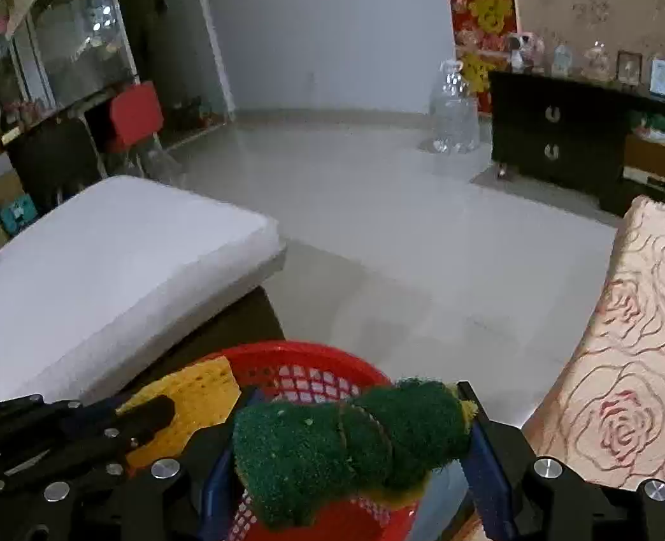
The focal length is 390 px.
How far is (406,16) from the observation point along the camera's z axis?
172.9 cm

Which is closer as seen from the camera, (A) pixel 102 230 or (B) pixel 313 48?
(A) pixel 102 230

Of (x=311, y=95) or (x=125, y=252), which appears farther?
(x=311, y=95)

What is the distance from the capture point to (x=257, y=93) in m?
3.037

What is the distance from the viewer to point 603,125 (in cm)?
98.8

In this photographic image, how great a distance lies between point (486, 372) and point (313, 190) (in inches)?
44.59

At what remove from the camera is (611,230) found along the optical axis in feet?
3.365

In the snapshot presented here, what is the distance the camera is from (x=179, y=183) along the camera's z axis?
2.253m

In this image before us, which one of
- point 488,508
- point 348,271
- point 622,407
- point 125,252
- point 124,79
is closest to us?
point 488,508

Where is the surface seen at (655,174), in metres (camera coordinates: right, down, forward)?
(1.046, -0.340, 0.939)

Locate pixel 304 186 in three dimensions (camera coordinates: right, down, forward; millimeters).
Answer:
(-124, -373, 1717)

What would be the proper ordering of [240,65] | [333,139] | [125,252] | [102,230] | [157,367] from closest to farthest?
1. [157,367]
2. [125,252]
3. [102,230]
4. [333,139]
5. [240,65]

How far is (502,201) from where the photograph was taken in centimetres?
127.9

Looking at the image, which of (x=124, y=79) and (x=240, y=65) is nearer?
(x=124, y=79)

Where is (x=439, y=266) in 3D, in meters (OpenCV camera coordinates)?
(0.293, -0.012, 1.058)

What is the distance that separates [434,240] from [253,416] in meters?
1.134

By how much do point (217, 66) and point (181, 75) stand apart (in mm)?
813

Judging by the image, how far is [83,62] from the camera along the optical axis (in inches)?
97.22

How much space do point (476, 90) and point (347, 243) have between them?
110.4 centimetres

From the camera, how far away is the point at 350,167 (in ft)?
5.864

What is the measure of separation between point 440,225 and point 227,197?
106.7cm

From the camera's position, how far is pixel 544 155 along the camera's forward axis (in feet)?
3.944

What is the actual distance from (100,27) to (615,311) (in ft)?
12.382
